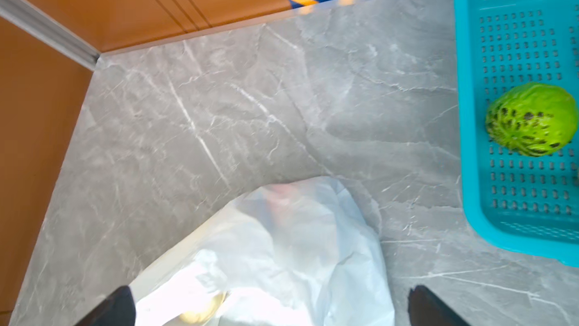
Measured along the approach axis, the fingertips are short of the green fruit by 20.1 cm.
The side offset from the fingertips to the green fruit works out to 26.2 cm right.
